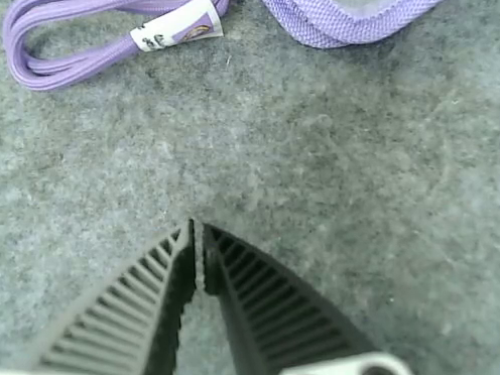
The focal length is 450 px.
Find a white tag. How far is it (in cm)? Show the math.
Pixel: (194, 21)
Endpoints: (144, 51), (216, 11)
Size in the image = √((216 - 144)² + (51 - 11)²) = 82 px
Real size ≈ 3.0 cm
Distance from the camera = focal length × real size / size in the image = 450 × 3.0 / 82 = 16.5 cm
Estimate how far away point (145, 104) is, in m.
0.169
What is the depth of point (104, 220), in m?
0.158
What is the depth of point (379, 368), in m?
0.075
